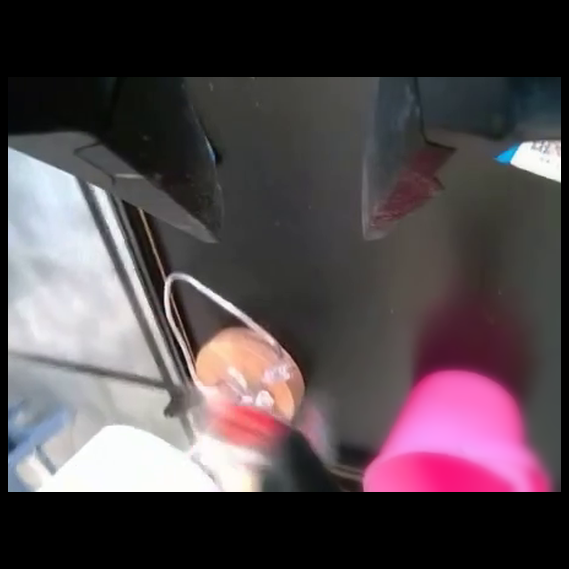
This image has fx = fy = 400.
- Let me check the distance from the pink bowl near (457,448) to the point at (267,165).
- About 0.9 ft, straight-line.
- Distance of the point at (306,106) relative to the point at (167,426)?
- About 8.0 ft apart.
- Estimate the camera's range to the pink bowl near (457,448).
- Estimated at 0.9 ft.
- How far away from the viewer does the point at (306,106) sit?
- I'd estimate 1.1 ft.
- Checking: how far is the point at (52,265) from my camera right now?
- About 7.0 ft.
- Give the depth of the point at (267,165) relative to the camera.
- The camera is 1.2 ft from the point at (267,165).
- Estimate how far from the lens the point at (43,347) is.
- Maybe 8.7 ft.
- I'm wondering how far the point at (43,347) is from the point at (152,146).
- Around 9.7 ft.
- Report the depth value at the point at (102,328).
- Around 7.3 ft.
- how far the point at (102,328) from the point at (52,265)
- It's about 1.3 ft.
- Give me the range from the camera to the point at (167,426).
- Approximately 8.0 ft.
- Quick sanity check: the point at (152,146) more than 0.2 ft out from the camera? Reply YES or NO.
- YES
